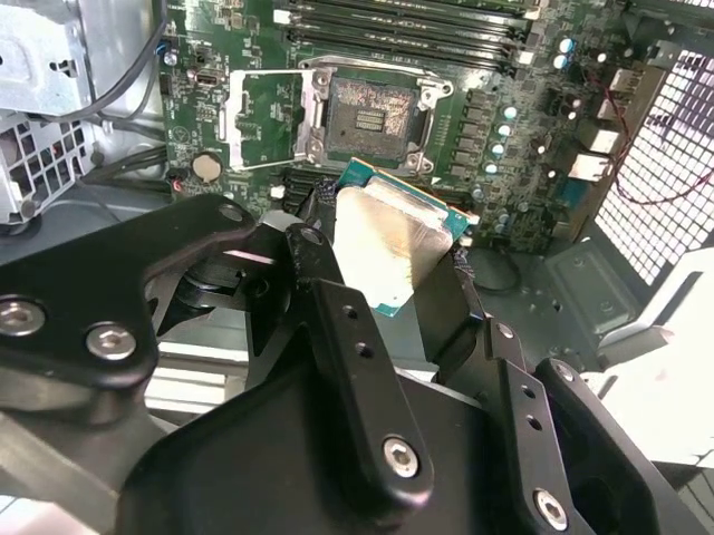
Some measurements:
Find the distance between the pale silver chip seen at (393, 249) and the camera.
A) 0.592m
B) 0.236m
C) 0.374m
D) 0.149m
D
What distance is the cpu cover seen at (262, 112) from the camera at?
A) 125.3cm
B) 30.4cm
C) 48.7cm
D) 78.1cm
B
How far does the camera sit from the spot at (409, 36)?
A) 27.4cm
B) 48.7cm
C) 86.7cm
A
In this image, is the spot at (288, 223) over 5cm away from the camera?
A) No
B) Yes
B
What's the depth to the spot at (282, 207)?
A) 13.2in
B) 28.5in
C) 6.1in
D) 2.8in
A
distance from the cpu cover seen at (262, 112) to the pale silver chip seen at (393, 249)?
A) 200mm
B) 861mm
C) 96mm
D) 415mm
A
